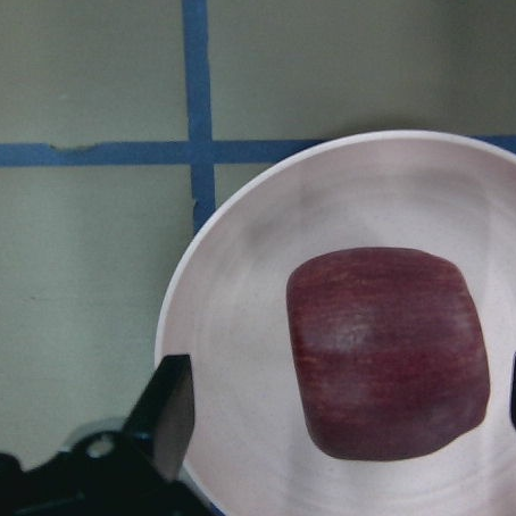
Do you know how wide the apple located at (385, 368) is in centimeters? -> Approx. 6.0 cm.
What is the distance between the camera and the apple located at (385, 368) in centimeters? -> Approx. 16.2 cm.
